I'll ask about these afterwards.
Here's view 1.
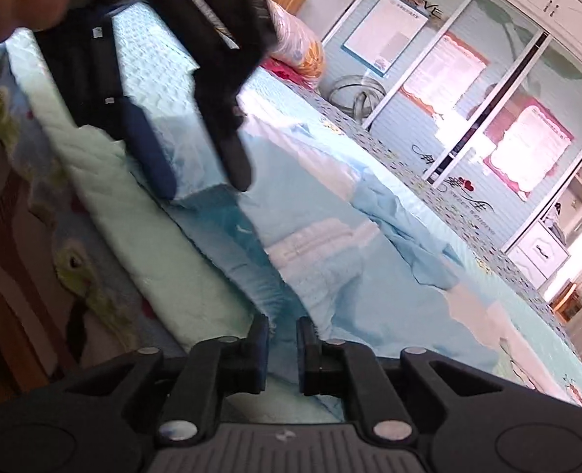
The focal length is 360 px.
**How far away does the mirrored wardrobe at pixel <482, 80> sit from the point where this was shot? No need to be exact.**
2174 millimetres or so.

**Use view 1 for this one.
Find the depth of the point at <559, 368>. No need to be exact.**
Approximately 611 millimetres.

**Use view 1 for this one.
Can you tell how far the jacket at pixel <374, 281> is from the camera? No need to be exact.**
Looks like 305 millimetres.

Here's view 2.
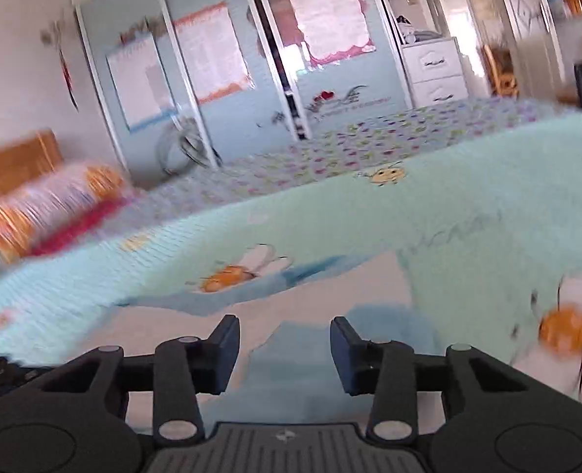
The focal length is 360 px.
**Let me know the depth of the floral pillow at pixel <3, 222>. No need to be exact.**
About 879 millimetres from the camera.

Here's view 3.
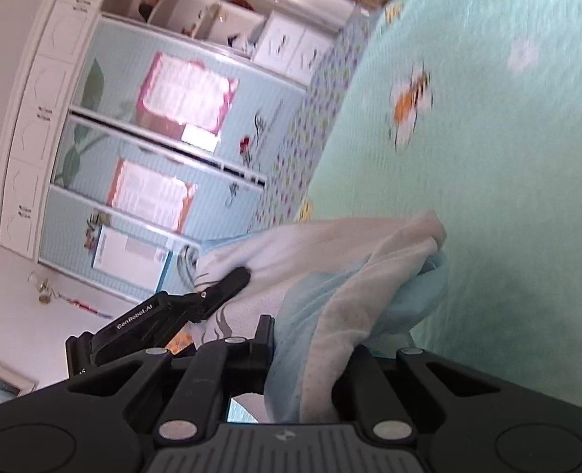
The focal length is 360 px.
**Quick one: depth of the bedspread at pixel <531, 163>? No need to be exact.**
Depth: 276 millimetres.

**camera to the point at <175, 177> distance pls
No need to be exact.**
I'd estimate 2566 millimetres.

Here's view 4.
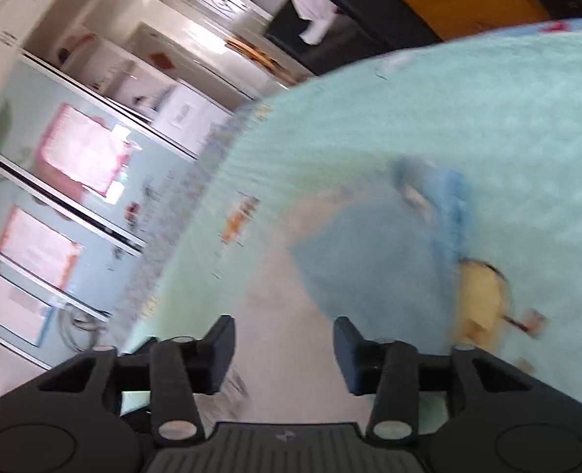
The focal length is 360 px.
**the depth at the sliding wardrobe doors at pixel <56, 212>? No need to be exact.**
The depth is 2206 millimetres.

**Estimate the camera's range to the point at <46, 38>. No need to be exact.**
It's 2025 millimetres away.

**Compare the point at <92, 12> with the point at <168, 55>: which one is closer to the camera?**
The point at <92, 12>, it seems.

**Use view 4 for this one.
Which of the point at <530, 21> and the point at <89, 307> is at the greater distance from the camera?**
It would be the point at <89, 307>.

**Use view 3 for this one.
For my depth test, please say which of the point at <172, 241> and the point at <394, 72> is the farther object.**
Looks like the point at <172, 241>.

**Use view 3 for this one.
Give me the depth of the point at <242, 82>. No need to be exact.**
2337 millimetres or so.

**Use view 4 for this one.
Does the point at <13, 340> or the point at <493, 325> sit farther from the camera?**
I'd go with the point at <13, 340>.

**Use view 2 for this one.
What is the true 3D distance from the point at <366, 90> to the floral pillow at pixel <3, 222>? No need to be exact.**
Roughly 2041 millimetres.

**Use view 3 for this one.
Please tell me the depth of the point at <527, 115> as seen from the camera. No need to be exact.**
That's 291 millimetres.

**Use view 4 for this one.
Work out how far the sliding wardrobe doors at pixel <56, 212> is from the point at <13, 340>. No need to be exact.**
Just about 1164 millimetres.

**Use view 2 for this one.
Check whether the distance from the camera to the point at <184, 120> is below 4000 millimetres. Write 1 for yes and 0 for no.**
1

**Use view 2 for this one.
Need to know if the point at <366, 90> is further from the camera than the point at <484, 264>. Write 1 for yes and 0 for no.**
1

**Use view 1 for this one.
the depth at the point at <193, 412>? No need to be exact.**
About 61 millimetres from the camera.

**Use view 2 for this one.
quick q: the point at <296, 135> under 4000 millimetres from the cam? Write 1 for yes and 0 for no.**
1

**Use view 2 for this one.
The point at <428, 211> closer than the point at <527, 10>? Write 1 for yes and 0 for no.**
1

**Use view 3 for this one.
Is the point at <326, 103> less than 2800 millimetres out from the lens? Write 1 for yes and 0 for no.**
1

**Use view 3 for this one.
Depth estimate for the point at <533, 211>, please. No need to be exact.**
That's 262 millimetres.

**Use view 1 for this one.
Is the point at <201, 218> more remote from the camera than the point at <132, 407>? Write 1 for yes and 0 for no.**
1

